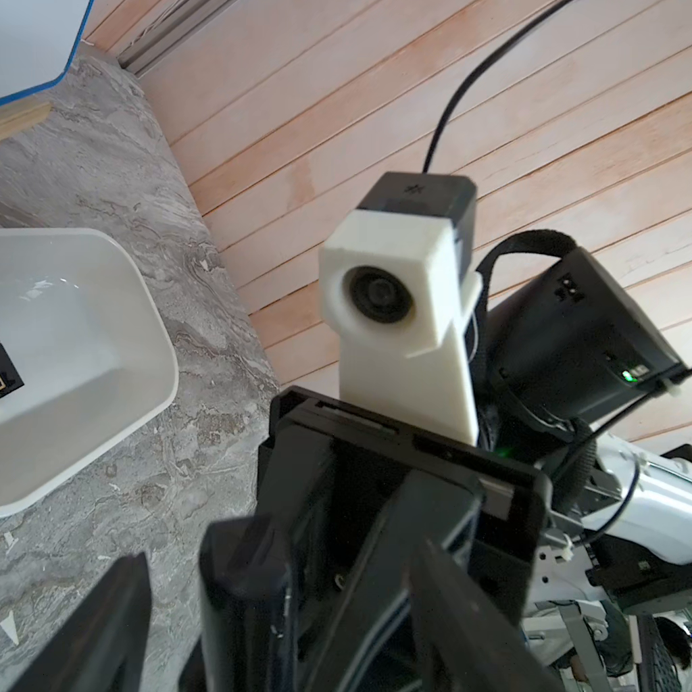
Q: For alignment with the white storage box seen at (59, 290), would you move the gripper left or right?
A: left
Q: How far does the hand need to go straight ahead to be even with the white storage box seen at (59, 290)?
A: ~313 millimeters
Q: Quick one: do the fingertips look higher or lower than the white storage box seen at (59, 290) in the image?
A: lower
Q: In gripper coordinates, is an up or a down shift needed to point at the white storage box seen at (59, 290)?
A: down
